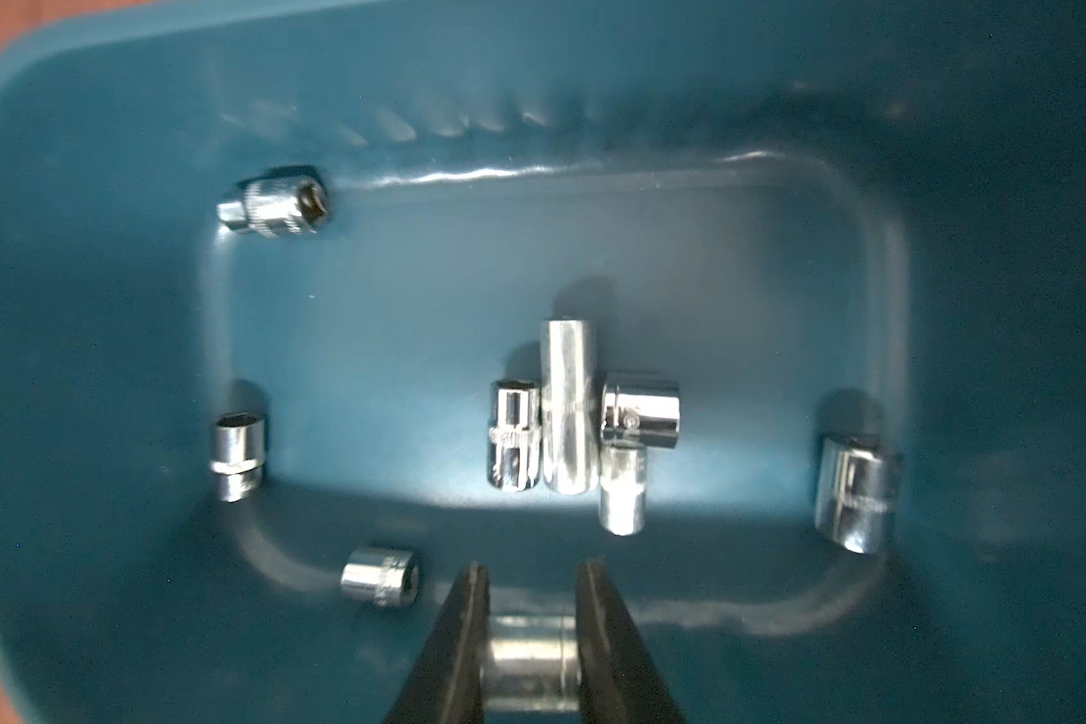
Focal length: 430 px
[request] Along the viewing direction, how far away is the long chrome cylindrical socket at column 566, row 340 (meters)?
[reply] 0.122
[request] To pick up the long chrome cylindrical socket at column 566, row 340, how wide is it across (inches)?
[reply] 0.6
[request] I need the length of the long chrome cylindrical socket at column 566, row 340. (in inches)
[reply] 1.9
